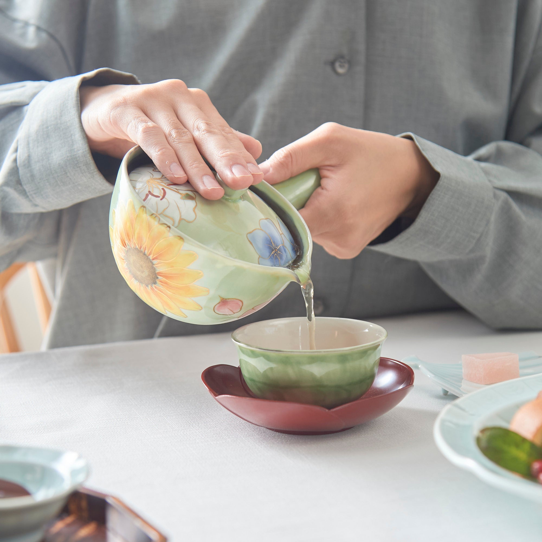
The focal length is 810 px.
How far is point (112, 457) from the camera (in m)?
0.439
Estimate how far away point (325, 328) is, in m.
0.521
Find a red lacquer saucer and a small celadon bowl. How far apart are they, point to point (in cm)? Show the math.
Red lacquer saucer: pixel (309, 414), depth: about 43.6 cm
Small celadon bowl: pixel (306, 367), depth: about 44.7 cm
Offset across the image: about 2.4 cm
Depth offset = 44.7 - 43.6 = 1.1 cm
Straight-line distance = sqrt(offset across the image^2 + depth offset^2) = sqrt(2.4^2 + 1.1^2) = 2.6 cm
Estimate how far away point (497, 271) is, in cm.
73.3
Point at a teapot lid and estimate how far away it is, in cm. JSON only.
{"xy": [218, 218], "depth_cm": 46.2}
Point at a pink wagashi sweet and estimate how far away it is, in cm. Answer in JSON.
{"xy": [490, 367], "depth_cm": 49.7}
